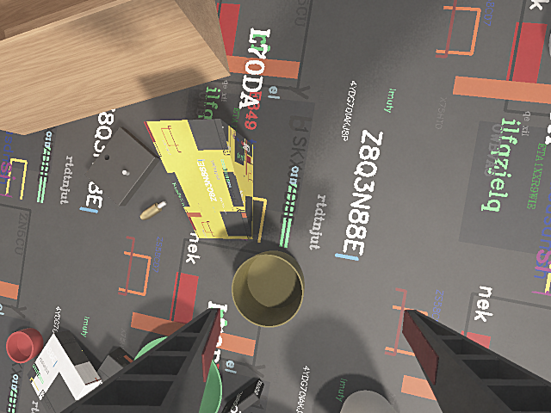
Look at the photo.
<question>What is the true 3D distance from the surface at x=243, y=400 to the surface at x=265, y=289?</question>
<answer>4.7 inches.</answer>
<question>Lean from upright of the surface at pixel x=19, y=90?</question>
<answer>0 deg.</answer>
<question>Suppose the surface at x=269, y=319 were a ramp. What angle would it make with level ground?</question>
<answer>88 deg.</answer>
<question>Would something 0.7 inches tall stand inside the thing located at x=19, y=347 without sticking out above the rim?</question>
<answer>No.</answer>
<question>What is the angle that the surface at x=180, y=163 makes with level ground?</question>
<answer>47 deg.</answer>
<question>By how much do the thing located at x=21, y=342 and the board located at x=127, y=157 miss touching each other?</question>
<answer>8.1 inches.</answer>
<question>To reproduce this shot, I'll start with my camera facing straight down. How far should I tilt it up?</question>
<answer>9 deg.</answer>
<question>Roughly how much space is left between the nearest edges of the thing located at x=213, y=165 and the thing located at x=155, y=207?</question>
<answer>1.5 inches.</answer>
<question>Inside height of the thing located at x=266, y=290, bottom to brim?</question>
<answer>1.9 inches.</answer>
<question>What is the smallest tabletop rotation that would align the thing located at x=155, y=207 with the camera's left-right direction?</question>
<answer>32 deg.</answer>
